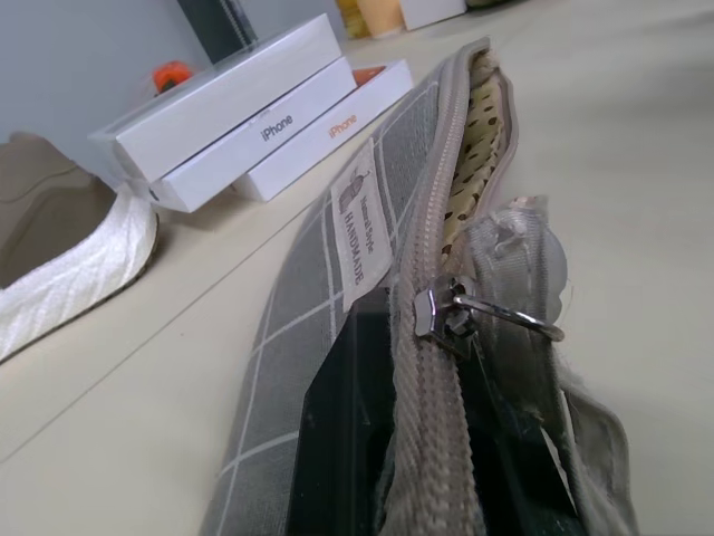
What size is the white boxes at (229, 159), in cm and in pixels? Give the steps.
True size: about 17.6 cm
Edges: (161, 205), (351, 77)
Size in pixels = sqrt((351 - 161)^2 + (205 - 77)^2) = 229 px
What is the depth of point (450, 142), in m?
0.099
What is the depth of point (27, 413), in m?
0.228
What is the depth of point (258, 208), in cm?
31.8
